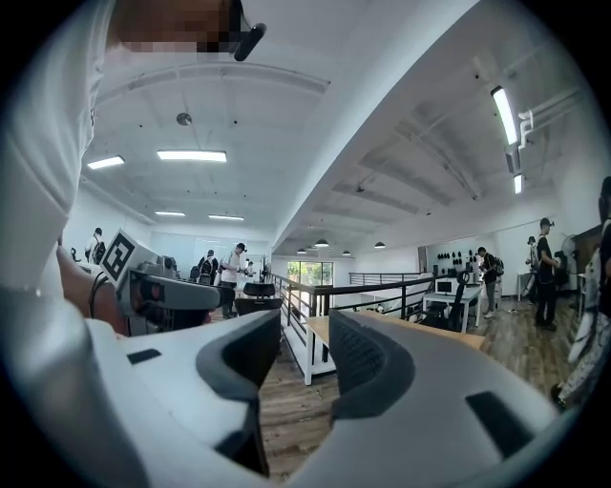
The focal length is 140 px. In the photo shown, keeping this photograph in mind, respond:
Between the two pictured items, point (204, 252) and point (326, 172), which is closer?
point (326, 172)

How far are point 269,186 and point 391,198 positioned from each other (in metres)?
4.29

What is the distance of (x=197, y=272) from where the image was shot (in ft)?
14.96

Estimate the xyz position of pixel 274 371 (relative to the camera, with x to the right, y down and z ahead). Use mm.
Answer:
(-361, 1569, 1373)

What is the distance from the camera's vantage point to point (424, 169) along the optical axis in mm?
2814

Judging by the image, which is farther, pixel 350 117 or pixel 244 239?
pixel 244 239

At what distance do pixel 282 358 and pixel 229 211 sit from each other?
18.513 feet

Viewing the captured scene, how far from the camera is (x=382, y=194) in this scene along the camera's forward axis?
4.52m

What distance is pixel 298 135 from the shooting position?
7.856 ft

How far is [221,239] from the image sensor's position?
17.722 feet

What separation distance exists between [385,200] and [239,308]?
5437 mm

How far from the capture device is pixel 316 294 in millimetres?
1517

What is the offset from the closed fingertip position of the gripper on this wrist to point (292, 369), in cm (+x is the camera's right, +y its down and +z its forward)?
(-13.5, 149.4, 129.5)

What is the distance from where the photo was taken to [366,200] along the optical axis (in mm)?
4884

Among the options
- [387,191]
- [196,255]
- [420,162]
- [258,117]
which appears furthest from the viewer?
[196,255]

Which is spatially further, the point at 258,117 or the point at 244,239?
the point at 244,239

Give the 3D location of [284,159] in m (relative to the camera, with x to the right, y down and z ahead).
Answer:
(-0.451, -1.909, 3.064)

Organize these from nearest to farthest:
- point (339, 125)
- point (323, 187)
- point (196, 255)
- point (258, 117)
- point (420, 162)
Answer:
point (339, 125), point (323, 187), point (258, 117), point (420, 162), point (196, 255)

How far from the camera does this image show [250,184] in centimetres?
407.8

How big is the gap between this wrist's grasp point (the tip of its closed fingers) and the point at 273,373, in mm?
1987

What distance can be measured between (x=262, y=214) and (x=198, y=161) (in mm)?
3317

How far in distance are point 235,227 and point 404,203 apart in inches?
270.95

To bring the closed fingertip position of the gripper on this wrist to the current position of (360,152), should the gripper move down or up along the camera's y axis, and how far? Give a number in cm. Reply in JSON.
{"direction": "up", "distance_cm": 79.1}

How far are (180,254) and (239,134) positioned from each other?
524.0 centimetres

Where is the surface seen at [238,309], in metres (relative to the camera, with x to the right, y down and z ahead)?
(-0.714, 0.731, 1.392)

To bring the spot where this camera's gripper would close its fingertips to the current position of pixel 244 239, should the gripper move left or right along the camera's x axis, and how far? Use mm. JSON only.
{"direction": "left", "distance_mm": 2429}

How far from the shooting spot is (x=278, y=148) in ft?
8.91
